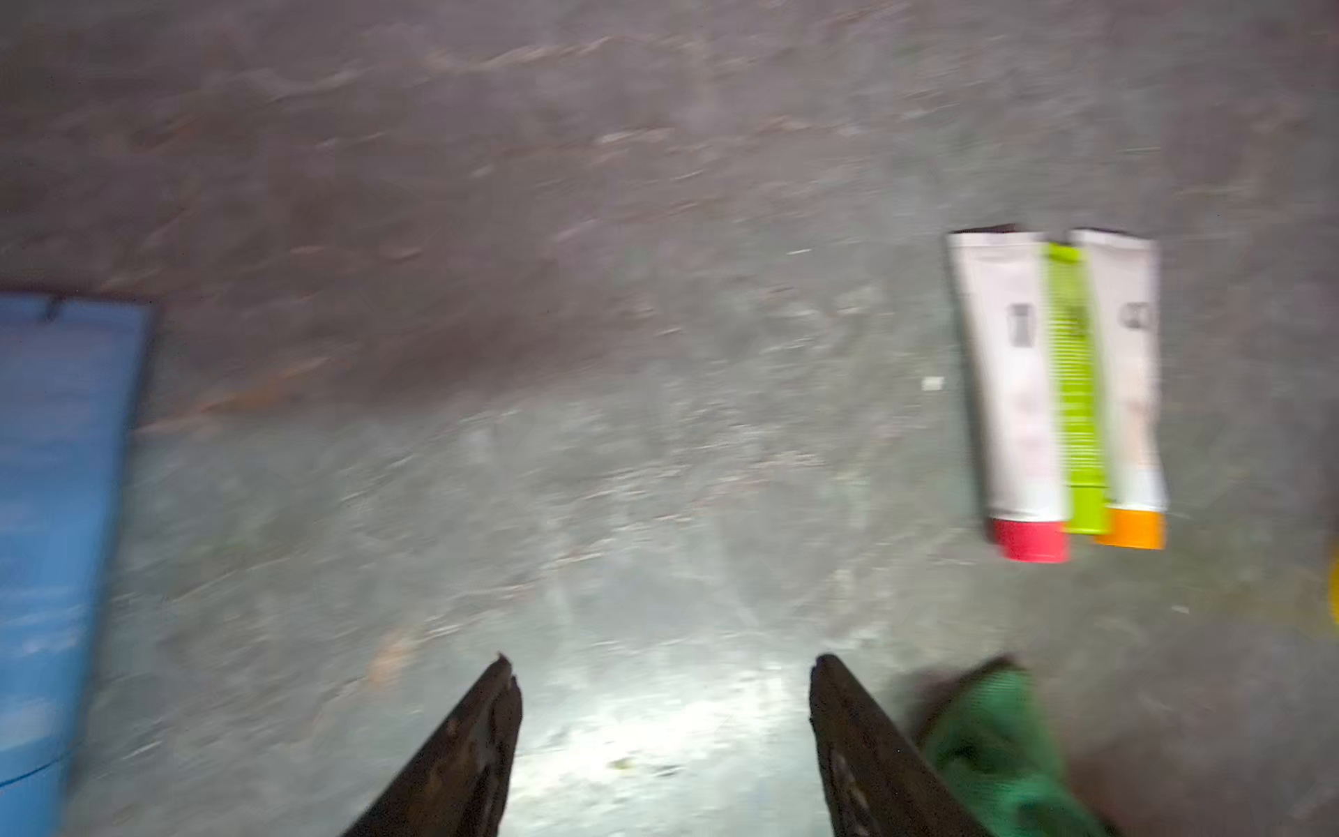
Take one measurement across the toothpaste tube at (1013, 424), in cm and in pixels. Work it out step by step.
Actual span ≈ 16.3 cm
Opposite edges: (995, 232), (1026, 560)
Apparent span = √((1026 − 995)² + (560 − 232)²) = 329 px
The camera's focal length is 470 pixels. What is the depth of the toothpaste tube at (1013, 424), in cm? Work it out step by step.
Distance from the camera = focal length × actual span ÷ apparent span = 470 × 16.3 ÷ 329 = 23.3 cm
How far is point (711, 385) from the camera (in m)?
0.21
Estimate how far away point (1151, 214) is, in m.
0.30
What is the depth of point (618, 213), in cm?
20.3
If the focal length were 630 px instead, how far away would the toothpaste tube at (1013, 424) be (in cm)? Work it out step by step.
Distance from the camera = focal length × actual span ÷ apparent span = 630 × 16.3 ÷ 329 = 31.2 cm
